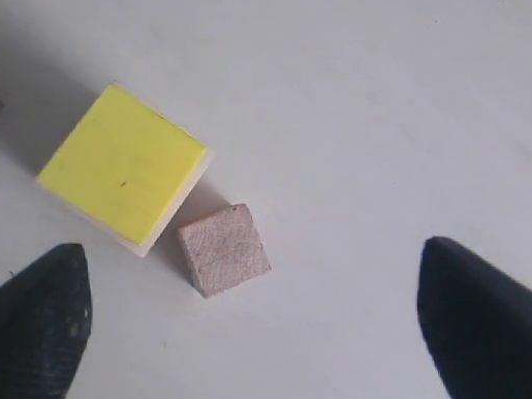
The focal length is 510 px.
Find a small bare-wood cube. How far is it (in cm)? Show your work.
Pixel: (223, 248)
Opposite edges: (188, 263), (258, 236)
Size in pixels = sqrt((258 - 188)**2 + (263 - 236)**2) = 75 px
Real size ~ 5.1 cm
Depth = focal length * real size / size in pixels = 510 * 5.1 / 75 = 34.7 cm
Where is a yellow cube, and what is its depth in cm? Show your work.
Pixel: (127, 166)
Opposite edges: (90, 216), (162, 117)
Size in pixels = sqrt((162 - 90)**2 + (216 - 117)**2) = 122 px
Real size ~ 6.0 cm
Depth = focal length * real size / size in pixels = 510 * 6.0 / 122 = 25.1 cm
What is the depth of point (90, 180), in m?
0.248
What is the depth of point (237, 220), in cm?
35.0
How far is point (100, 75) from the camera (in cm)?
39.6
